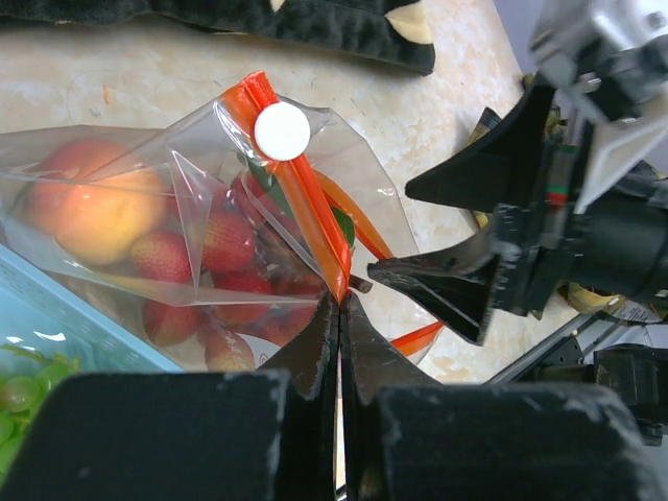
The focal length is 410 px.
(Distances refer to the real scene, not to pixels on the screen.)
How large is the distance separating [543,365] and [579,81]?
431mm

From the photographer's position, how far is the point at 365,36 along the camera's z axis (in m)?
0.387

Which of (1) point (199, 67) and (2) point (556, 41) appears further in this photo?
(1) point (199, 67)

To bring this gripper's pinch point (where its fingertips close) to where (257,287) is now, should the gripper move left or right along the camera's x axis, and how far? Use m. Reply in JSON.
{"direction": "left", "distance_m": 0.048}

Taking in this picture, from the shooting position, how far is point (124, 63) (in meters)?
0.320

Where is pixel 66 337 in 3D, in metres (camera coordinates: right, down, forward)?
(-0.173, 0.055, 0.256)

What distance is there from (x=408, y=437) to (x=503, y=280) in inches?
6.07

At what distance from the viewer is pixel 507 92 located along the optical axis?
61.9cm

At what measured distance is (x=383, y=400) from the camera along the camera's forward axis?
34 mm

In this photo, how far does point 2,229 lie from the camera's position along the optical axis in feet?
0.810

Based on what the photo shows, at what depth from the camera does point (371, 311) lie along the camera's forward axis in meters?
0.388

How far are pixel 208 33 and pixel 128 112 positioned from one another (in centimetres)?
11.2

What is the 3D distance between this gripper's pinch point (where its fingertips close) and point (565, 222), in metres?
0.092

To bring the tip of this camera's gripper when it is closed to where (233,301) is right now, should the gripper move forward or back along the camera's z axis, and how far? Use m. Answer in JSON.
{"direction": "forward", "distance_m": 0.088}

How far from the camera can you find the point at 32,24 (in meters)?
0.291

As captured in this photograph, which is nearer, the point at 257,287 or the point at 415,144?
the point at 257,287

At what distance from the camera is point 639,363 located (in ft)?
1.234

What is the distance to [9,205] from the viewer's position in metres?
0.248

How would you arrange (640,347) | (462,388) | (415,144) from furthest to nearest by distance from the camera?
(415,144), (640,347), (462,388)

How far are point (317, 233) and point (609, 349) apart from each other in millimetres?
413

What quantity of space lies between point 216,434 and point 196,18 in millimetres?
346

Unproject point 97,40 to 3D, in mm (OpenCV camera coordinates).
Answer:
(-188, -164, 313)

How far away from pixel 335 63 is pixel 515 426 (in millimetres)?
464

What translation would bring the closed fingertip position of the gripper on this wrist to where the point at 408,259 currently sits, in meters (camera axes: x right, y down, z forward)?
(0.037, -0.015, 0.076)

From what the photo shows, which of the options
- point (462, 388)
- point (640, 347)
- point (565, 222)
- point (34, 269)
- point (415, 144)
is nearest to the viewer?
point (462, 388)

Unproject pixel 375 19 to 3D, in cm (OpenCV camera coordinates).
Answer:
(3.4, -22.0, 38.4)

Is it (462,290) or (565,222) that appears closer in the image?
(565,222)
